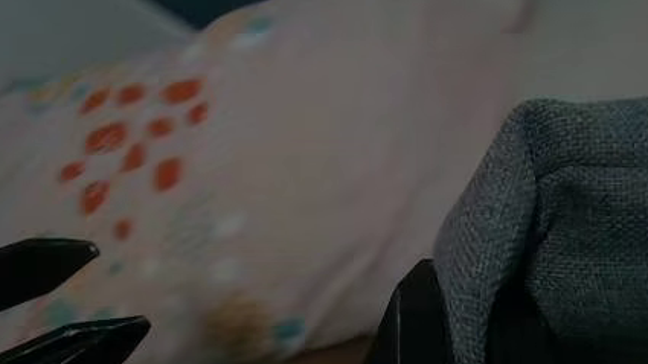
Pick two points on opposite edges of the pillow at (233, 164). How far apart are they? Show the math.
True size: about 27.9 cm
Opposite edges: (196, 37), (288, 353)
Apparent size = sqrt((288 - 196)^2 + (353 - 37)^2) = 329 px
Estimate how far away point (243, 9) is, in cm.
54.5
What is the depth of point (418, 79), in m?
0.53
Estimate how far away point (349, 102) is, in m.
0.51
